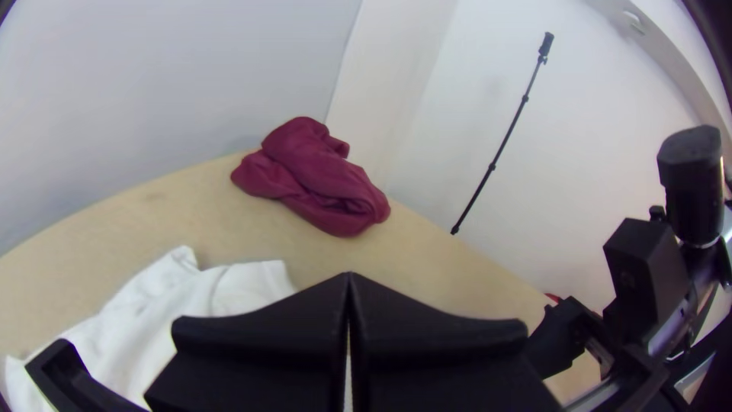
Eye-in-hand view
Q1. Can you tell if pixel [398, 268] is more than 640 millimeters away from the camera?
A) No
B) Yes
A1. A

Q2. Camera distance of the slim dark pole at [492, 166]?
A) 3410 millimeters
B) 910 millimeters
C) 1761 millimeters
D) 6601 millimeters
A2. B

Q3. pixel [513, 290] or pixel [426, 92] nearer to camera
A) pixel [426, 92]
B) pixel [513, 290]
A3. B

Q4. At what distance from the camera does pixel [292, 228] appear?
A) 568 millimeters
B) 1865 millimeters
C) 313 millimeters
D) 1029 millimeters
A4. C

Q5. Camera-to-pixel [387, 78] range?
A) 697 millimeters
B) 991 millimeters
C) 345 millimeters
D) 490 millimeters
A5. B

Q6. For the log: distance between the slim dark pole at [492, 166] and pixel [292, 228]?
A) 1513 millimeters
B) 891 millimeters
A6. B

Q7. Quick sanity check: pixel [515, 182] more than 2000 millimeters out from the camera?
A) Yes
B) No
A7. B

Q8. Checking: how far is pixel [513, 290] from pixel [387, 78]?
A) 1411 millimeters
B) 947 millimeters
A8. B

